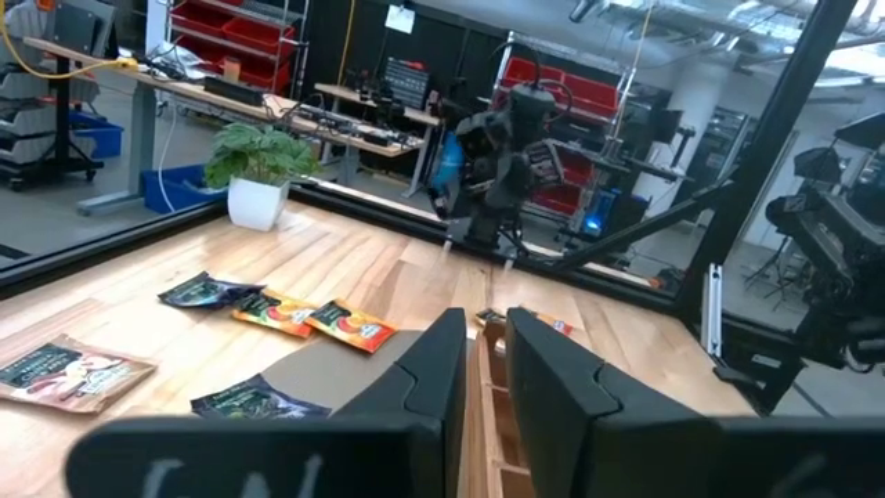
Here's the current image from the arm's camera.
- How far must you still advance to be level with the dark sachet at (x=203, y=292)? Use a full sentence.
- To be level with the dark sachet at (x=203, y=292), the gripper must still advance 29.4 cm.
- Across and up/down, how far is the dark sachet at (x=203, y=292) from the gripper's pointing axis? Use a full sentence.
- To line the gripper up with the dark sachet at (x=203, y=292) in its own frame, it should move 24.5 cm to the left and 12.7 cm down.
